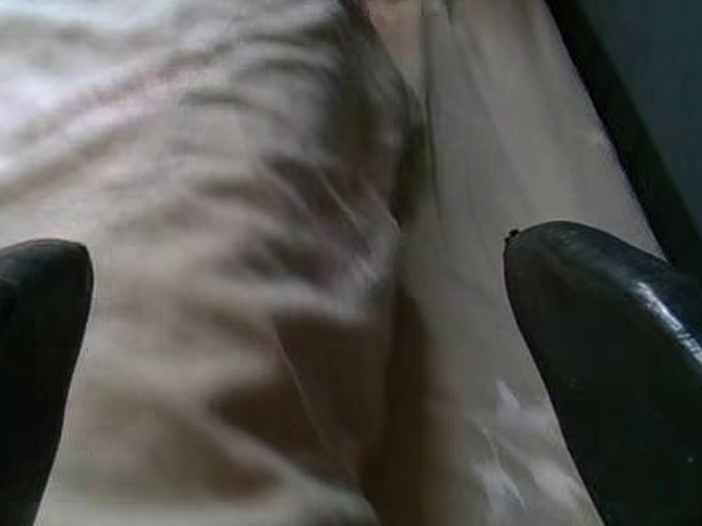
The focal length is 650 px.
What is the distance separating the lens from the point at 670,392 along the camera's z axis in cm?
6.9

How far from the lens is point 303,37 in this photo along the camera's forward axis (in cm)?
32.4

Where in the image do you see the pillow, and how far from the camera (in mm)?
[147,127], 262 mm

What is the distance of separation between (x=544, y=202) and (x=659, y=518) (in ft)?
1.21

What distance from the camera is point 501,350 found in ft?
1.10

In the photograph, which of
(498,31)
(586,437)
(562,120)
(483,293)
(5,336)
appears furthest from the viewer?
(498,31)

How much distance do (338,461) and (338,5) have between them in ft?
0.85

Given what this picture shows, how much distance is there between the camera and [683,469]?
0.07 metres

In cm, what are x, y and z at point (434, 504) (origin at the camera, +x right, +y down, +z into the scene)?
(3.4, 10.0, 26.9)

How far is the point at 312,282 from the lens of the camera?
0.24 meters

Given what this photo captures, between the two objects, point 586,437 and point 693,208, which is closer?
point 586,437

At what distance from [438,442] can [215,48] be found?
211mm

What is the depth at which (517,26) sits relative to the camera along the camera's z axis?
57.8 centimetres

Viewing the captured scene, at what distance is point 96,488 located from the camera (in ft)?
0.51

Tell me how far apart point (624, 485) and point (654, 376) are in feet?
0.05

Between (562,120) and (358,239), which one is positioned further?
(562,120)

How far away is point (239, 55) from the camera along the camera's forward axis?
30.0 centimetres

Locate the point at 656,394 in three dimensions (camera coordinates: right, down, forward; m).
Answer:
(0.032, 0.014, 0.071)
